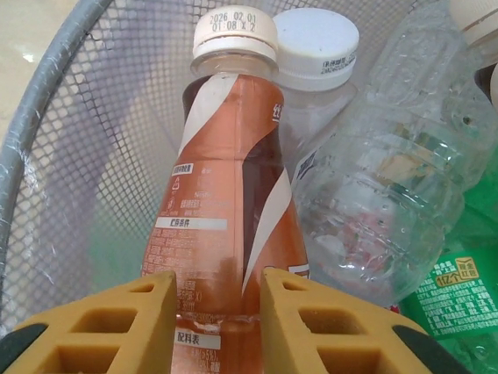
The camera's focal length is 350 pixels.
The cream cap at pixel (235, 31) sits 8 cm from the gripper's fingertips.
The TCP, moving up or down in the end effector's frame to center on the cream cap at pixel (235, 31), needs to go 6 cm up.
